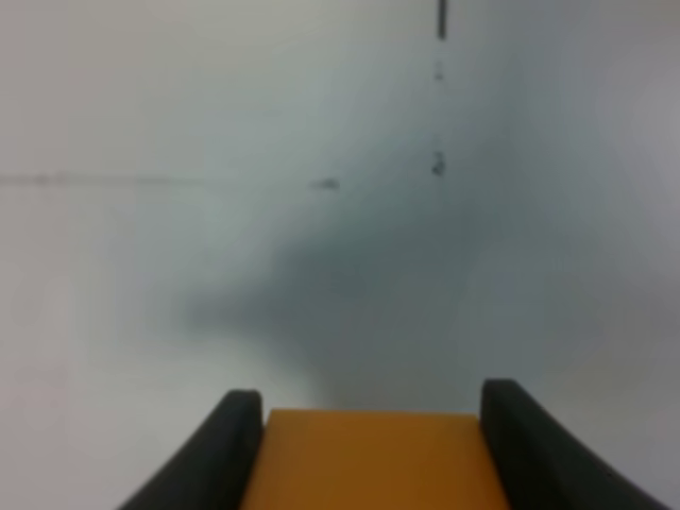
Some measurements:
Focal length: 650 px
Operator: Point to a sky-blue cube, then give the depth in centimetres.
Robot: I'd need a view that shows the sky-blue cube, and this one doesn't.
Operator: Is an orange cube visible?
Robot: yes
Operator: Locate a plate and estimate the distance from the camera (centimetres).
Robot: I don't see the plate anywhere in the frame.
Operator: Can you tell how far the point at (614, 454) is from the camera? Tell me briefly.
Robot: The point at (614, 454) has a depth from the camera of 10 cm.
